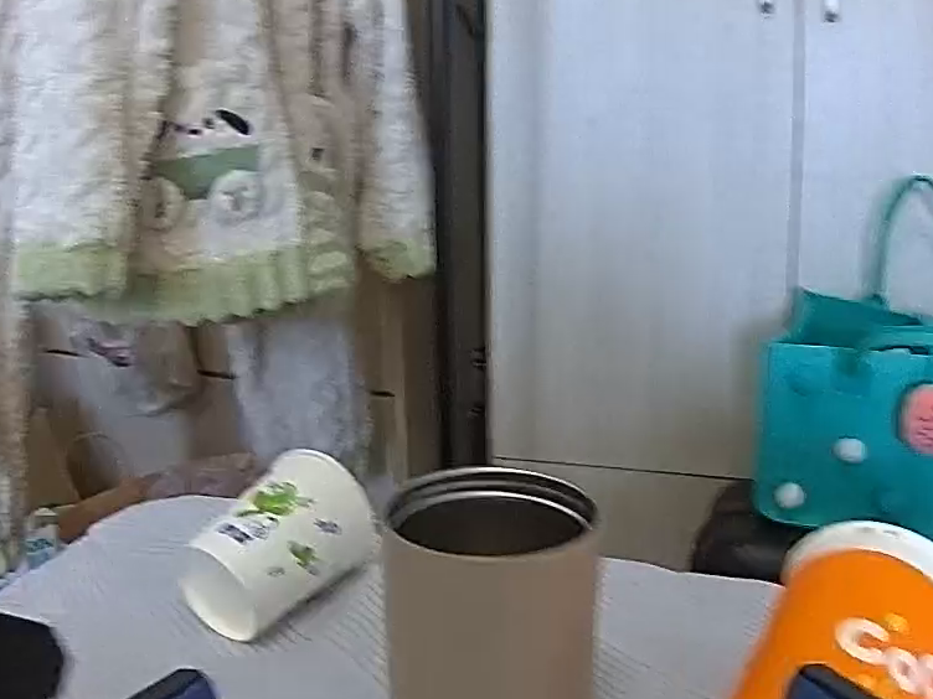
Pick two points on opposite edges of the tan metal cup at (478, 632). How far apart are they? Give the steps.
Real size ≈ 6.9 cm
Edges: (388, 632), (594, 632)
Size in the image = 594 − 388 = 206 px
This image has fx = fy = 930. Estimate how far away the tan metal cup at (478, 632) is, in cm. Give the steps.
Depth = focal length × real size / size in the image = 930 × 6.9 / 206 = 31.2 cm
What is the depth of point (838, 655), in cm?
29.1
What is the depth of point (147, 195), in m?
0.769
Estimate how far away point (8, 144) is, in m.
0.858
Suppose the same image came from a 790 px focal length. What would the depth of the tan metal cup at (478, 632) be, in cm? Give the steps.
Depth = focal length × real size / size in the image = 790 × 6.9 / 206 = 26.5 cm
